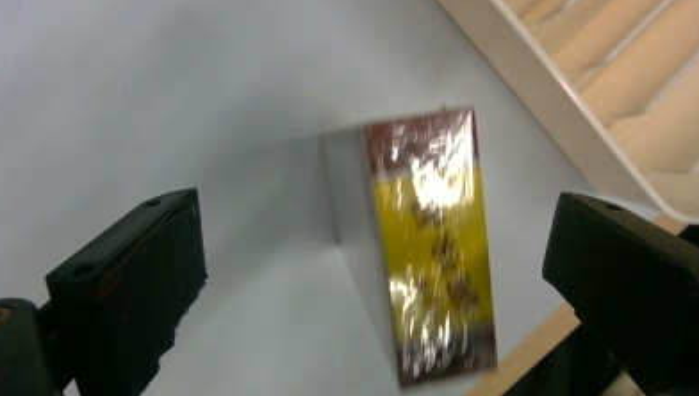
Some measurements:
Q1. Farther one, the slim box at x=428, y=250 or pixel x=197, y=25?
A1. pixel x=197, y=25

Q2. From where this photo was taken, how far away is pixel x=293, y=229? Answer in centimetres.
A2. 20.2 centimetres

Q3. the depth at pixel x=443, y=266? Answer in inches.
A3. 3.4 inches

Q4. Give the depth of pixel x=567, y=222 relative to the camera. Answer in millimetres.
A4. 93 millimetres

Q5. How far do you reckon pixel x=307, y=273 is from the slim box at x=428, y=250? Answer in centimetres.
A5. 13.0 centimetres

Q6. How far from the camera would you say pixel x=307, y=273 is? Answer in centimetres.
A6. 20.6 centimetres

